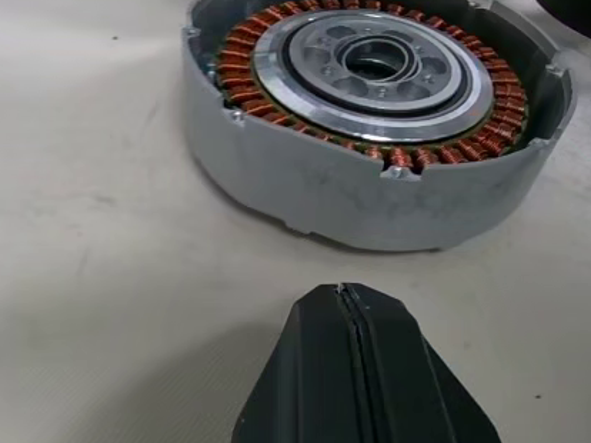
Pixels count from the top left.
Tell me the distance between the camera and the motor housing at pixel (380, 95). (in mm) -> 115mm
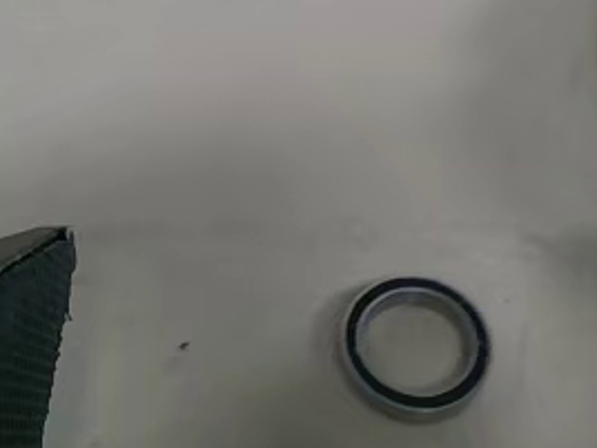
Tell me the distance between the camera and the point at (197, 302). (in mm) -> 103mm
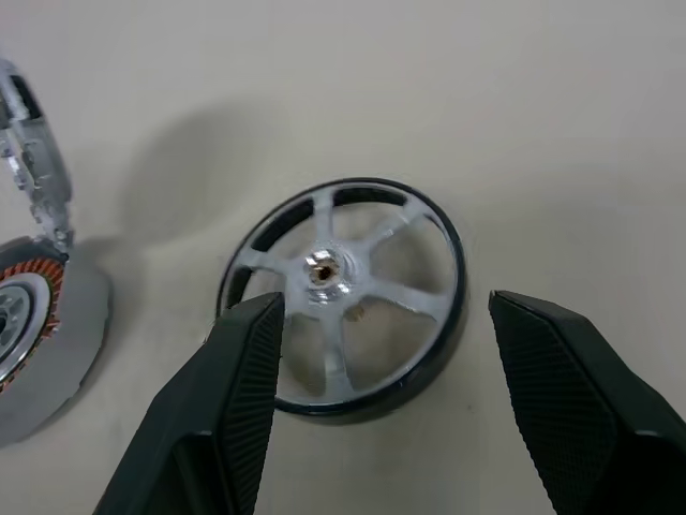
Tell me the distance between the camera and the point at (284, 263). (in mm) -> 148mm
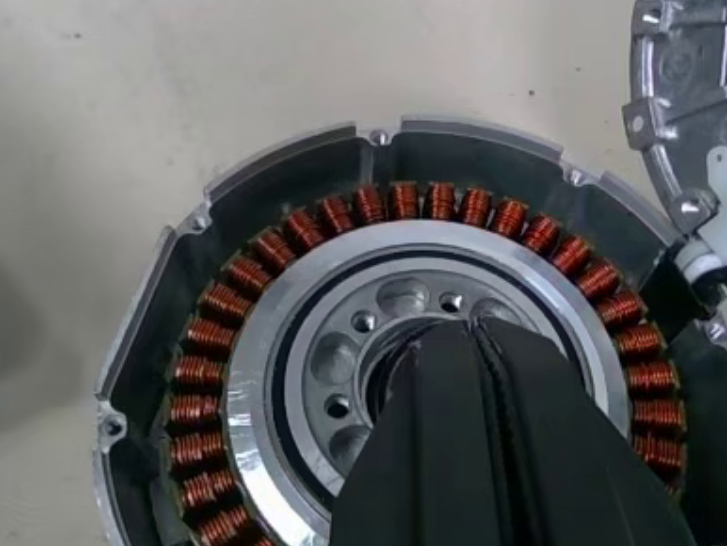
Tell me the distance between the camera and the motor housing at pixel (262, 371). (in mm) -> 114mm
